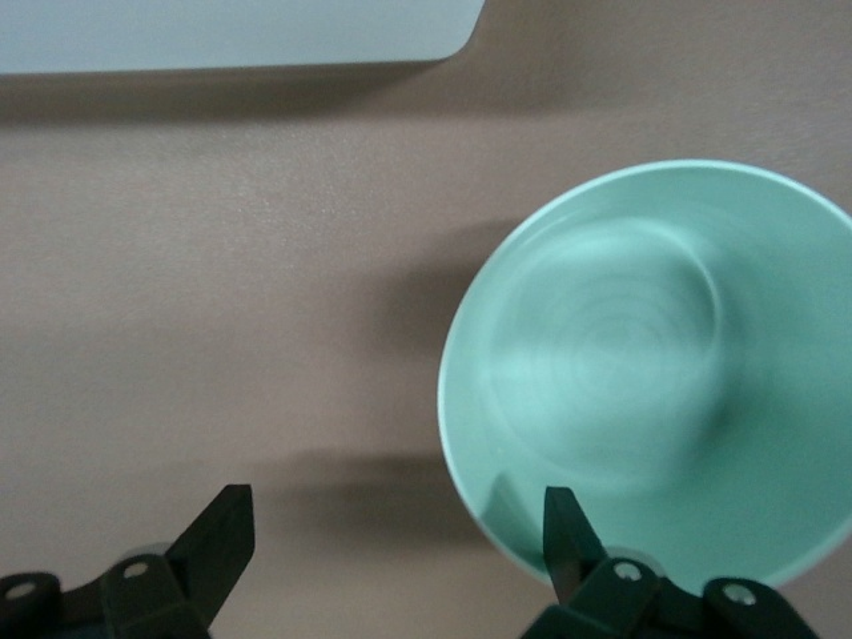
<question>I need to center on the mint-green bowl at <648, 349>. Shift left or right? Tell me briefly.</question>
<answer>Right.</answer>
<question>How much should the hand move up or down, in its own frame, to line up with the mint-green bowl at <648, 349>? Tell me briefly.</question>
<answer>Around 2.1 inches up, I think.</answer>
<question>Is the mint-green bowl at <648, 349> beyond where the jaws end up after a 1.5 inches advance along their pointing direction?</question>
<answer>no</answer>
